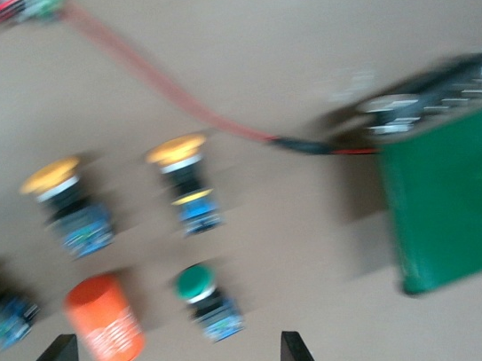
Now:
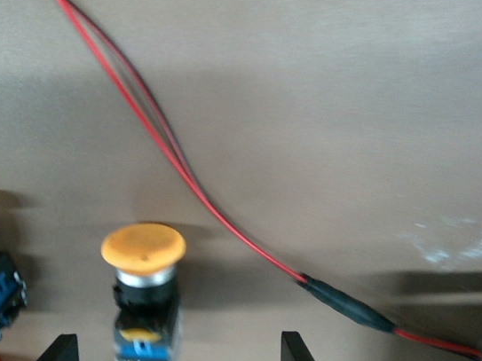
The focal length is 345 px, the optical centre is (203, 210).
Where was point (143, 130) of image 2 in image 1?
[151, 84]
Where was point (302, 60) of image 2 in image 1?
[222, 13]
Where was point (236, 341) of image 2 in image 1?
[248, 198]
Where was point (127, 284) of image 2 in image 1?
[175, 170]
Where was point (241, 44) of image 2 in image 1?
[188, 16]
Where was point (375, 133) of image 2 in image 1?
[274, 38]
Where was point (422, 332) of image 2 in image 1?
[350, 147]
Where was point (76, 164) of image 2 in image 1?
[119, 119]
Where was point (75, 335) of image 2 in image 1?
on the gripper
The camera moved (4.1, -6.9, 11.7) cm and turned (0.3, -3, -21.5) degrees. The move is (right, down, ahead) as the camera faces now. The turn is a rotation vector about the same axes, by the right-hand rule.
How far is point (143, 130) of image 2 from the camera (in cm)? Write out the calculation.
In image 1: (151, 84)
Lens distortion: small
Without the rotation = (151, 84) rotated by (-0.3, 3, 21.5) degrees = (218, 79)
Parallax in x = 218 - 143 = 75 px
Pixels from centre = 218 - 203 = 15 px
Depth = (focal length * move right - pixels from centre * move ahead) / parallax = (345 * 4.1 - 15 * 11.7) / 75 = (1414.5 - 175.5) / 75 = 1239 / 75 = 16.5 cm
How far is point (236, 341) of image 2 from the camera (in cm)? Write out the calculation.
In image 1: (248, 198)
Lens distortion: small
Without the rotation = (248, 198) rotated by (-0.3, 3, 21.5) degrees = (267, 221)
Parallax in y = 221 - 341 = -120 px
Pixels from centre = 221 - 210 = 11 px
Depth = (focal length * move down - pixels from centre * move ahead) / parallax = (345 * (-6.9) - 11 * 11.7) / (-120) = (-2380.5 - 128.7) / (-120) = -2509.2 / (-120) = 20.9 cm
